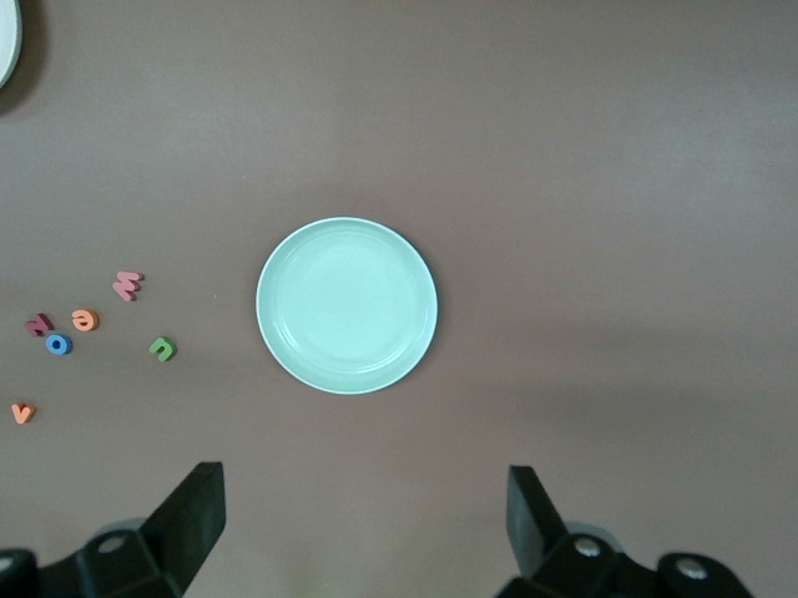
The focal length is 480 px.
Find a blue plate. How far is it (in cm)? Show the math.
Position in the image: (344, 299)
Opposite edges: (256, 305), (437, 305)
Apparent span = 437 - 256 = 181 px
Physical span ≈ 19.9 cm
Distance = focal length × physical span / apparent span = 480 × 19.9 / 181 = 52.8 cm
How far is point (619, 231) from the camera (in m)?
0.521
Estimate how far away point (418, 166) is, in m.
0.517
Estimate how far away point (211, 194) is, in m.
0.534
